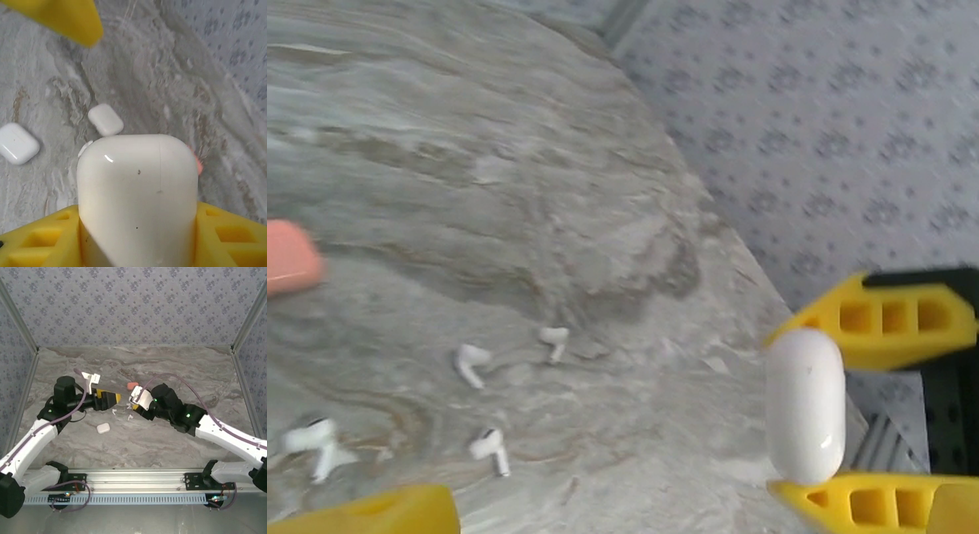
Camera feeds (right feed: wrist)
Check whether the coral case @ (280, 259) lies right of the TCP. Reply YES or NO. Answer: NO
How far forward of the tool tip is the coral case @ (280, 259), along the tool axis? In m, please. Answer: about 0.20 m
